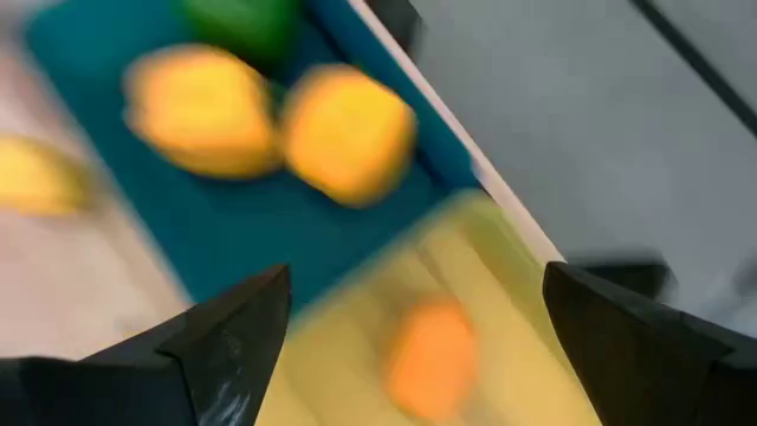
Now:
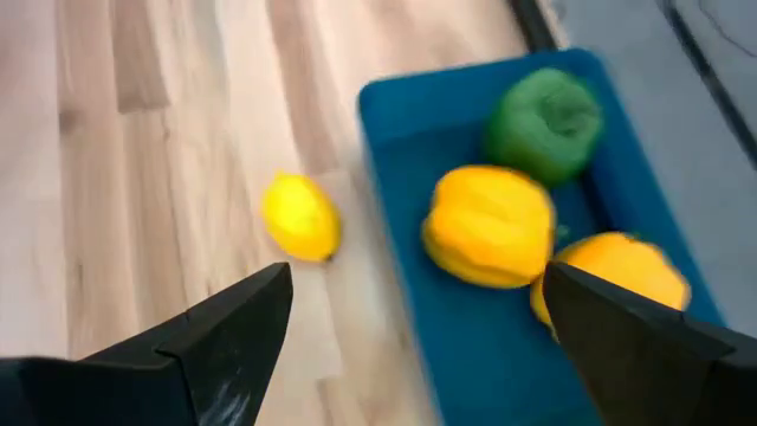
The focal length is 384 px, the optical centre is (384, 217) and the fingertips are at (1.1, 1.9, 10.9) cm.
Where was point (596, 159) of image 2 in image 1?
[309, 2]
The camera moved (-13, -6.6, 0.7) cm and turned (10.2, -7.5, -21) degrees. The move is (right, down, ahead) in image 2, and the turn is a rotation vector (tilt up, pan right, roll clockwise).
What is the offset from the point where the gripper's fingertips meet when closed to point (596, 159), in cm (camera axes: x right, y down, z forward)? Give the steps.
Same point in image 1: (309, 2)
Lens distortion: small
With the camera's turn undone = (309, 2) rotated by (-10.2, 7.5, 21) degrees = (426, 81)
Shift in x = 426 - 596 = -170 px
Pixels from centre = 426 - 384 = 42 px
Depth = (focal length * move right - pixels from centre * move ahead) / shift = (384 * (-13) - 42 * 0.7) / (-170) = (-4992 - 29.4) / (-170) = -5021.4 / (-170) = 29.5 cm
Right of the camera = (x - centre x) * depth / focal length = (596 - 384) * 29.5 / 384 = 16.3 cm
Down from the camera = (y - centre y) * depth / focal length = (159 - 217) * 29.5 / 384 = -4.5 cm
From the fingertips = (right, down, depth) - fingertips = (16.3, -4.5, 29.5) - (1.1, 1.9, 10.9) = (15.2, -6.4, 18.6) cm
Between the fingers? no
